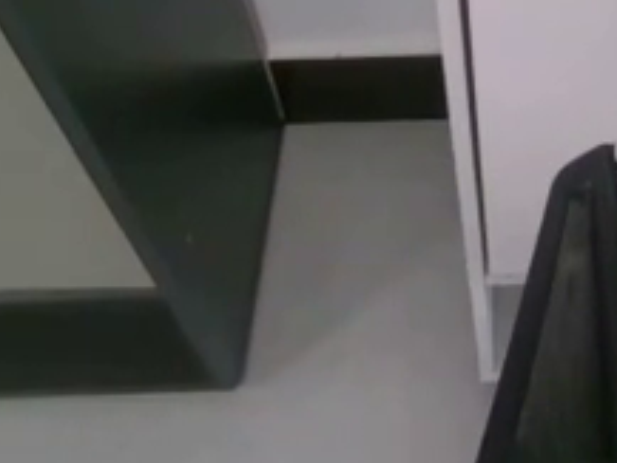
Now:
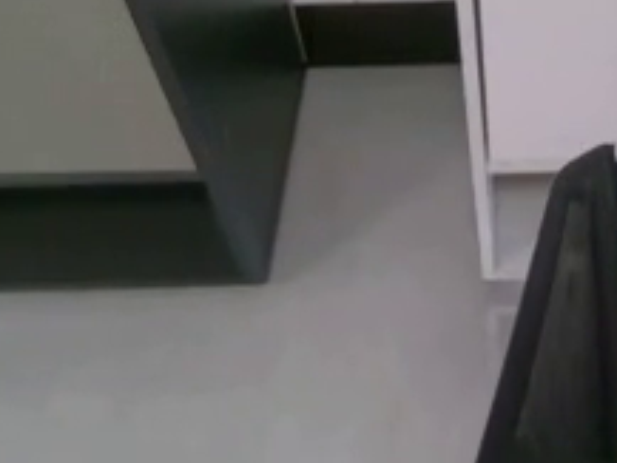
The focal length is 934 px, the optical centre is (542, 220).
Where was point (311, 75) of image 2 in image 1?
[289, 132]
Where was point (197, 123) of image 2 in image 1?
[153, 238]
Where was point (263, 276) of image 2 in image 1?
[233, 379]
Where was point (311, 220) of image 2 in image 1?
[289, 307]
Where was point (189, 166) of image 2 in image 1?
[146, 279]
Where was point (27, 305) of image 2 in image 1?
out of view
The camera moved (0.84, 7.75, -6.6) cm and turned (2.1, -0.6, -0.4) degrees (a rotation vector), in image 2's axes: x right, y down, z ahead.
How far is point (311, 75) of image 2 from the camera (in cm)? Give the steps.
In image 1: (289, 132)
Lens distortion: small
Corrected for the turn = (289, 132) rotated by (-2.1, 0.6, 0.4) degrees = (301, 165)
Parallax in y = 165 - 75 = 90 px
Pixels from centre = 165 - 220 = -55 px
Depth = (focal length · move down - pixels from centre · move ahead) / parallax = (934 · 7.75 - (-55) · (-6.6)) / 90 = (7238.5 - 363) / 90 = 6875.5 / 90 = 76.4 cm
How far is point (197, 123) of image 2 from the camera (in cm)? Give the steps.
In image 1: (153, 238)
Lens distortion: small
Corrected for the turn = (153, 238) rotated by (-2.1, 0.6, 0.4) degrees = (164, 269)
Parallax in y = 269 - 123 = 146 px
Pixels from centre = 269 - 220 = 49 px
Depth = (focal length · move down - pixels from centre · move ahead) / parallax = (934 · 7.75 - 49 · (-6.6)) / 146 = (7238.5 - (-323.4)) / 146 = 7561.9 / 146 = 51.8 cm
